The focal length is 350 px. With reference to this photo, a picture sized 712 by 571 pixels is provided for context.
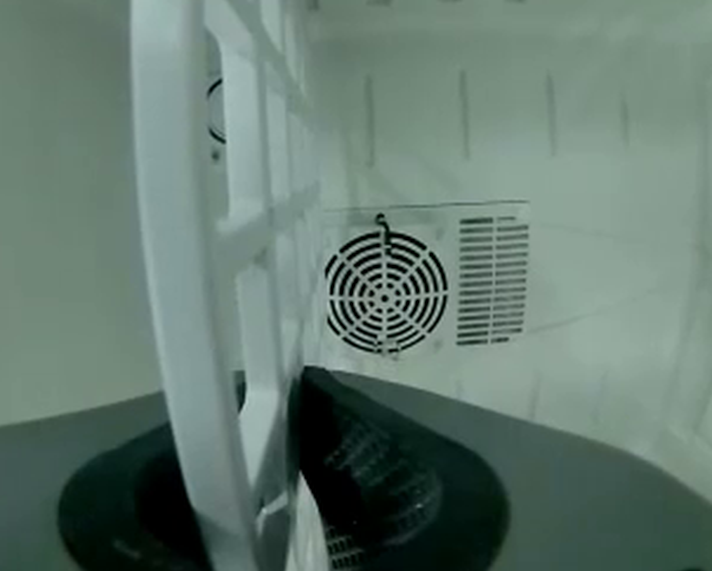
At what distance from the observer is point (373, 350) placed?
0.244 m

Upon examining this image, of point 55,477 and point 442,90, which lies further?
point 442,90

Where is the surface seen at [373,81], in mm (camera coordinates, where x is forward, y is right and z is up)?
(187, 14, 118)

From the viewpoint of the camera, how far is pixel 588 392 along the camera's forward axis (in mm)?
275

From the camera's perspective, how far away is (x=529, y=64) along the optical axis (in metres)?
0.188

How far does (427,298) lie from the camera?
0.765 ft

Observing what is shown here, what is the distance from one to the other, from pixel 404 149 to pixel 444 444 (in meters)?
0.169

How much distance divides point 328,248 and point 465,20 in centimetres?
16.3

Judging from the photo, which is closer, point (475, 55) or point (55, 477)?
point (55, 477)

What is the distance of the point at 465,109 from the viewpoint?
197 mm

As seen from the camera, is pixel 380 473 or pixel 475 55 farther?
pixel 475 55

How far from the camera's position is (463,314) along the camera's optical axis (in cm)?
23.9

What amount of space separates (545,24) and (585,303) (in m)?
0.188

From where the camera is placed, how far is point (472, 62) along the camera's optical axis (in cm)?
18.7

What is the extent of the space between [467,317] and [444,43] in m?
0.173

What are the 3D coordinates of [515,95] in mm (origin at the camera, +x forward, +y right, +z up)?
(195, 103, 111)

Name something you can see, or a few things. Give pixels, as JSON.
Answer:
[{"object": "shelf", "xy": [201, 135]}]

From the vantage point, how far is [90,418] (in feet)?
0.208
